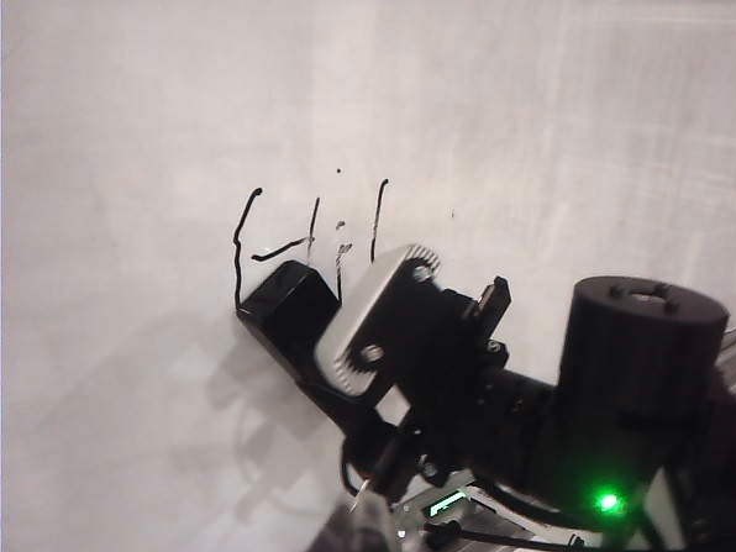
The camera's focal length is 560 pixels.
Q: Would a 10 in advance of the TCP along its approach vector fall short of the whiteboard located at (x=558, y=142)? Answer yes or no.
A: Yes
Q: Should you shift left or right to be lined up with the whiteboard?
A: right
